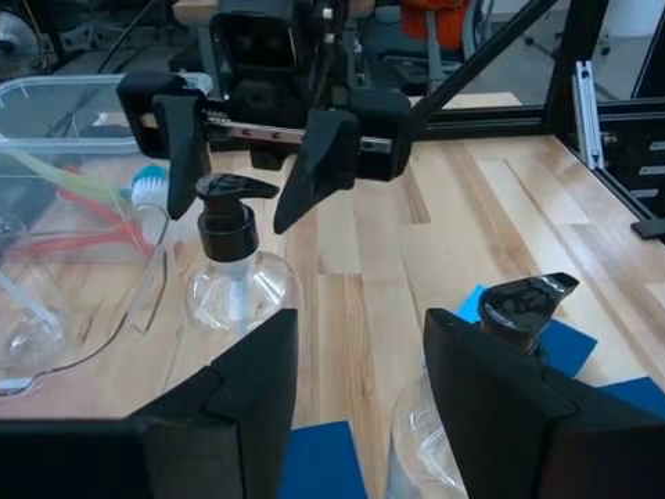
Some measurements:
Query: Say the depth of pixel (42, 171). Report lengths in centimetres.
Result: 39.8 centimetres
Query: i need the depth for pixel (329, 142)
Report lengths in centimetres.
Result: 26.1 centimetres
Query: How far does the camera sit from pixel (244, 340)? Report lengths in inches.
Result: 3.4 inches
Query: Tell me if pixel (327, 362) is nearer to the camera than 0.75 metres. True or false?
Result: true
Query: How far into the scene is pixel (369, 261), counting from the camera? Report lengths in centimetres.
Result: 45.3 centimetres
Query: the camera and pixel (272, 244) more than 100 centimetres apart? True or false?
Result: false
